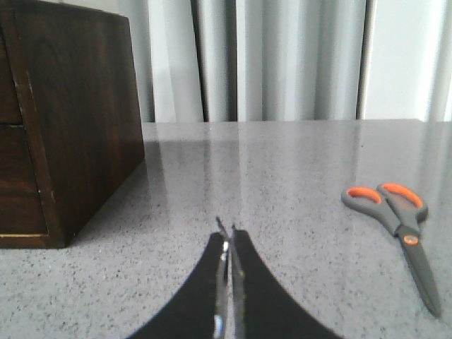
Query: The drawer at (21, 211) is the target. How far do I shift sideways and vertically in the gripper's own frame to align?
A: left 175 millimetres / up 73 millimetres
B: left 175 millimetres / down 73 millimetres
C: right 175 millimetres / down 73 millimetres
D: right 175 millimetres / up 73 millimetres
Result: B
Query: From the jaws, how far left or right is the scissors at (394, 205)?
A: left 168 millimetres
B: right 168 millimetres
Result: B
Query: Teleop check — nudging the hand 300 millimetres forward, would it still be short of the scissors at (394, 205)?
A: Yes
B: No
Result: B
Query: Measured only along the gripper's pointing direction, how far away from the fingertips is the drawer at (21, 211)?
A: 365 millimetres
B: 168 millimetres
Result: B
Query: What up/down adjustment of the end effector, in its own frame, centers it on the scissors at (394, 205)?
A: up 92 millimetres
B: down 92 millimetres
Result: B
